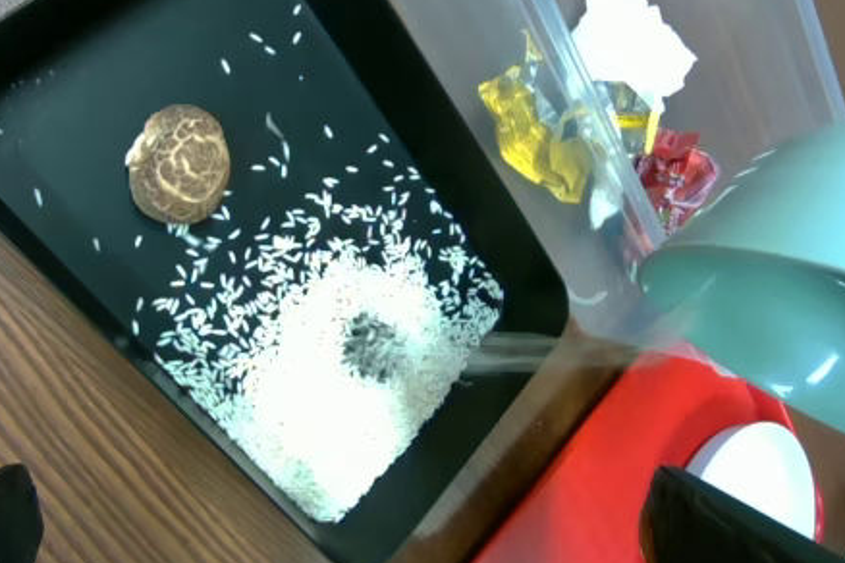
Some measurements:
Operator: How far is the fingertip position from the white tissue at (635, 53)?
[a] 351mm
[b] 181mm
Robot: [a] 351mm
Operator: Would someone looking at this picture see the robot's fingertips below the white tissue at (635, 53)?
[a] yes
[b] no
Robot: [a] yes
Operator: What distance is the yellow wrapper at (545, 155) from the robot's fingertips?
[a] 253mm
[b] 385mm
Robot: [a] 253mm
